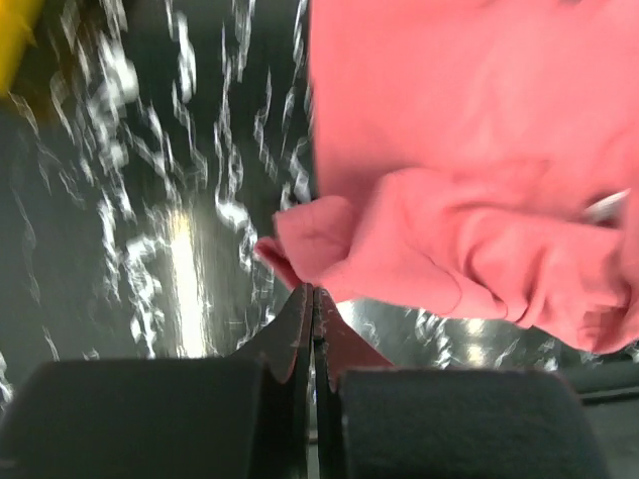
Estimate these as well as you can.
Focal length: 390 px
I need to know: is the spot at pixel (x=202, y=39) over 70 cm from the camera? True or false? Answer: false
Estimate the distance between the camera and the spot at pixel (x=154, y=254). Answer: Somewhere near 32 cm.
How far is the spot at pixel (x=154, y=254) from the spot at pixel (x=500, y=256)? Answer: It's about 29 cm.
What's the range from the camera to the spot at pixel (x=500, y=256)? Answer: Estimated at 33 cm.
